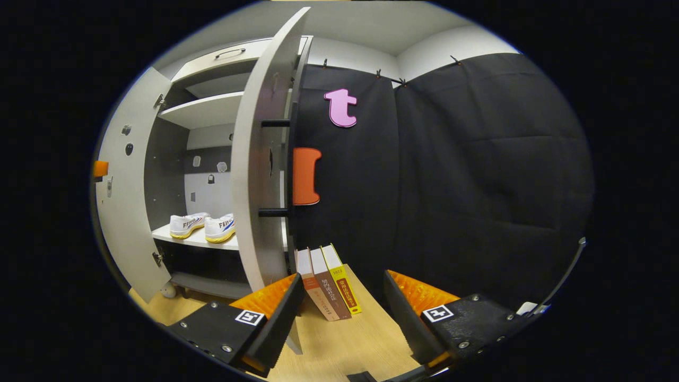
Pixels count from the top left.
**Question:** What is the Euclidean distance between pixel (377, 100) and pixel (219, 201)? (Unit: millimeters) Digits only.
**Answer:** 1163

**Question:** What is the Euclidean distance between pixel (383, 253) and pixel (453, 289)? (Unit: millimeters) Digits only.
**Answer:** 554

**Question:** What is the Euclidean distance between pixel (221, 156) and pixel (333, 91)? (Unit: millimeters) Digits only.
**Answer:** 815

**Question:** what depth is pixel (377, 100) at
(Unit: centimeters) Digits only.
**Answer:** 97.7

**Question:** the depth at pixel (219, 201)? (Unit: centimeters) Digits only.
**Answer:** 57.9

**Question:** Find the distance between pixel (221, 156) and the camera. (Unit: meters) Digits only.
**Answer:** 0.563

